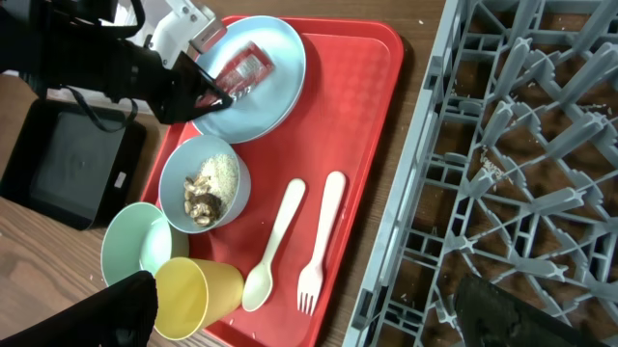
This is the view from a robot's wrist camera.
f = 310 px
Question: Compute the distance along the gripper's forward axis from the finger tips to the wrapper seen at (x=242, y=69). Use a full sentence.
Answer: Along where the gripper points, the separation between its tips and the wrapper seen at (x=242, y=69) is 13.6 inches.

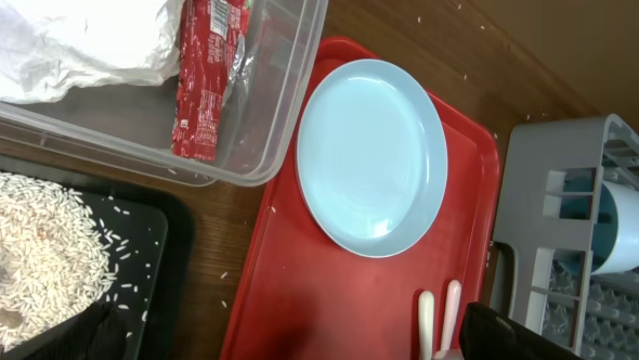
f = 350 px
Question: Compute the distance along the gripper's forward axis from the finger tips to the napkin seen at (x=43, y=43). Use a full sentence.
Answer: Along where the gripper points, the separation between its tips and the napkin seen at (x=43, y=43) is 5.6 inches.

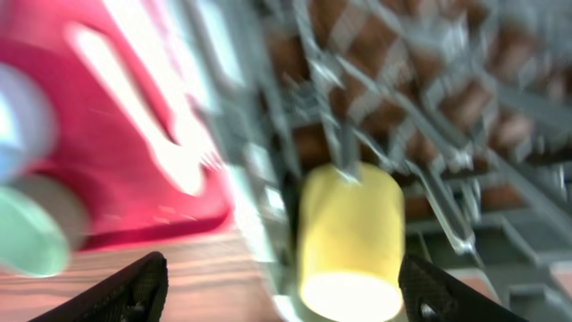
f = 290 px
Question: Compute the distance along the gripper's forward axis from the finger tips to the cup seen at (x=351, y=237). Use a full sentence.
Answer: Along where the gripper points, the separation between its tips and the cup seen at (x=351, y=237) is 2.7 inches.

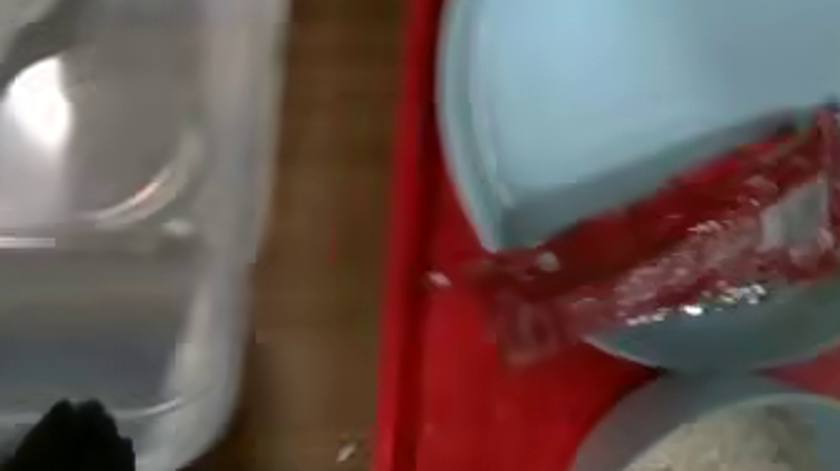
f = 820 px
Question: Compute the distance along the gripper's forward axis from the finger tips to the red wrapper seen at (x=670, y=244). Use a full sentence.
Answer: Along where the gripper points, the separation between its tips and the red wrapper seen at (x=670, y=244) is 5.1 inches.

